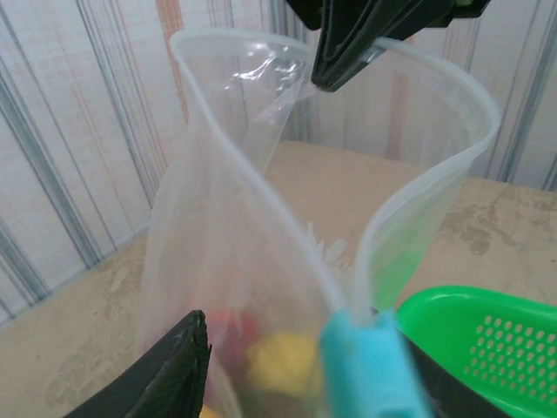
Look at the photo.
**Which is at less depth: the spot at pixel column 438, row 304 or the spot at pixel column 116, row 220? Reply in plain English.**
That's the spot at pixel column 438, row 304.

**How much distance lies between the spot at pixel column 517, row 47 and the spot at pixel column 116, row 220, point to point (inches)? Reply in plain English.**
Best guess: 28.2 in.

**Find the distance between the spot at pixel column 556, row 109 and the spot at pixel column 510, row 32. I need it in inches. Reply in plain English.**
Approximately 5.8 in.

